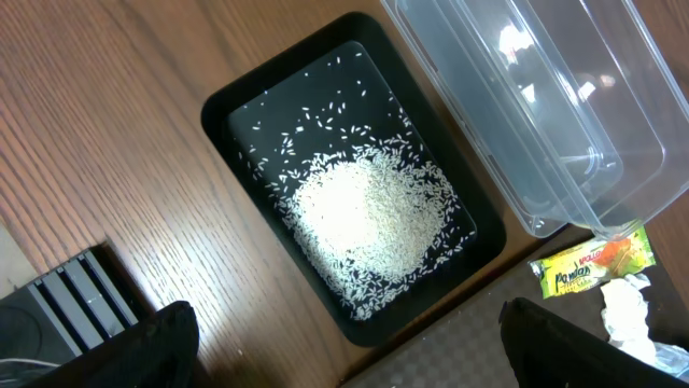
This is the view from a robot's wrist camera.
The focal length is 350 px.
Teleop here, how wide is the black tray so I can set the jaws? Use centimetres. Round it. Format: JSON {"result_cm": 20}
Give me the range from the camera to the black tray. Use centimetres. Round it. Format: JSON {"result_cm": 35}
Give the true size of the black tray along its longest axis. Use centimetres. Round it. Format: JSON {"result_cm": 29}
